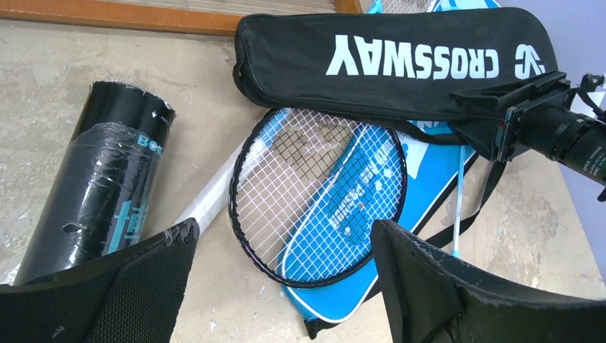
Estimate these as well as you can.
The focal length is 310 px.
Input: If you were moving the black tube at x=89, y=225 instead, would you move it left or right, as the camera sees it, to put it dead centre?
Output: right
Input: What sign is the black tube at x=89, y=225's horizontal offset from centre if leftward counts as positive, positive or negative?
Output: positive
